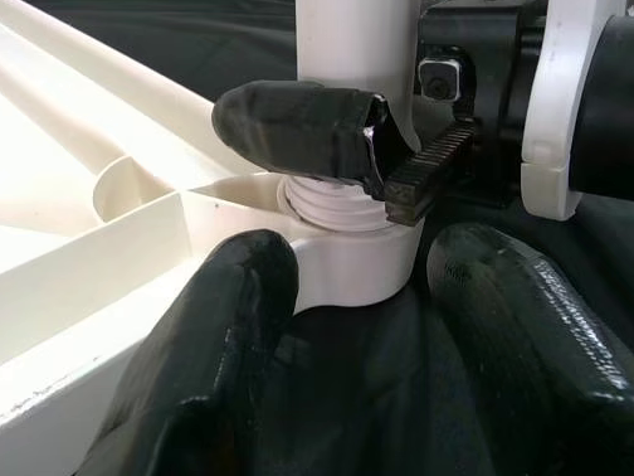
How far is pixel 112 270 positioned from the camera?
135 mm

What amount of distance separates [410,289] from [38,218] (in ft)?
0.451

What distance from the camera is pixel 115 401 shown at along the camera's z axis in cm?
6.4

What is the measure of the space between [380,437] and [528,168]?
7.8cm

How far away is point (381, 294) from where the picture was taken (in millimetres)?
160

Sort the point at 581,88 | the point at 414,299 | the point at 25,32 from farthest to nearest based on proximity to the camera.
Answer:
1. the point at 25,32
2. the point at 414,299
3. the point at 581,88

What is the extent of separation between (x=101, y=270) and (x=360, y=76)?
0.083 meters

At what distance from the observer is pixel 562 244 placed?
0.183m

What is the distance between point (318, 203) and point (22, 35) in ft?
0.953

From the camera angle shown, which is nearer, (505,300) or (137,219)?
(505,300)

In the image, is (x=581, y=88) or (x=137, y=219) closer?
(x=581, y=88)

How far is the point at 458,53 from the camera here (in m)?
0.119

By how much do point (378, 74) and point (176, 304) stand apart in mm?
83

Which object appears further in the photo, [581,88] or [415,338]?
[415,338]

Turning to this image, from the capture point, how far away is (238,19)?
414 millimetres

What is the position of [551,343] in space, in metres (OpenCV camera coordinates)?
(0.028, 0.013, 0.062)

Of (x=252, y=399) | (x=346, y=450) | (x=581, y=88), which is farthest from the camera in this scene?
(x=346, y=450)

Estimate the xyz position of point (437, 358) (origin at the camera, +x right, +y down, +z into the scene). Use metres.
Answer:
(0.035, 0.035, 0.153)

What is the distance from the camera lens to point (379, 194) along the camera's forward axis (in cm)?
12.1

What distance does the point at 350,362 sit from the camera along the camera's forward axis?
15.3 centimetres

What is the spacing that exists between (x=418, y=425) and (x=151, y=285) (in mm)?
82

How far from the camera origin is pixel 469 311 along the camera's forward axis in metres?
0.080

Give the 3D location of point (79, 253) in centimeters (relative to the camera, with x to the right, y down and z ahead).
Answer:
(-5.8, 0.4, 12.6)
